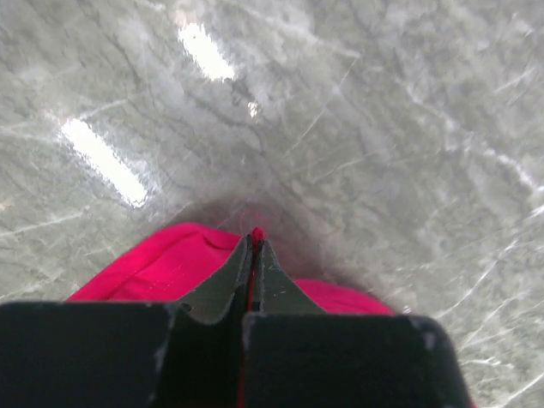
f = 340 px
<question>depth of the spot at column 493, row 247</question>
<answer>0.238 m</answer>
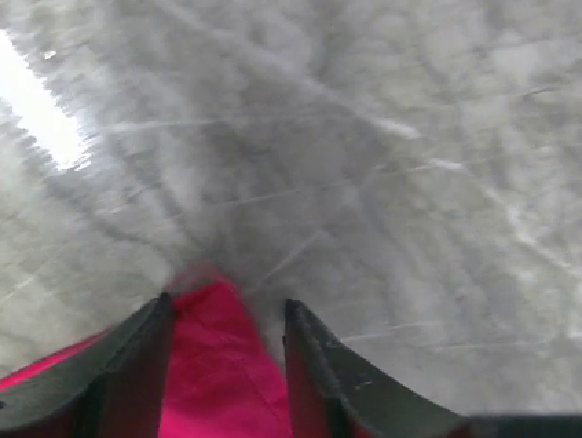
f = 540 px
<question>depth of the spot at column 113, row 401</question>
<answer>0.084 m</answer>
